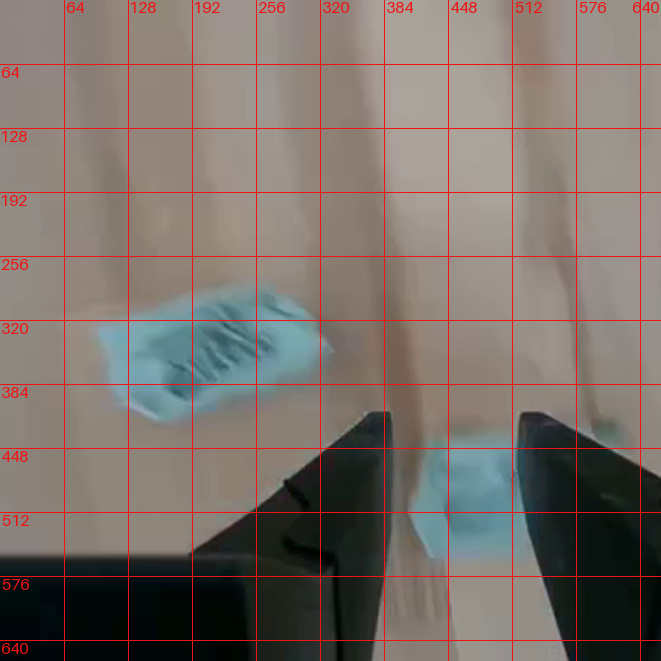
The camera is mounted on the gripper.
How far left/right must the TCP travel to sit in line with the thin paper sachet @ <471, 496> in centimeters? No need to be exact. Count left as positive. -1
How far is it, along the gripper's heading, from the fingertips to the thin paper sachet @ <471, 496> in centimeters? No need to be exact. 4
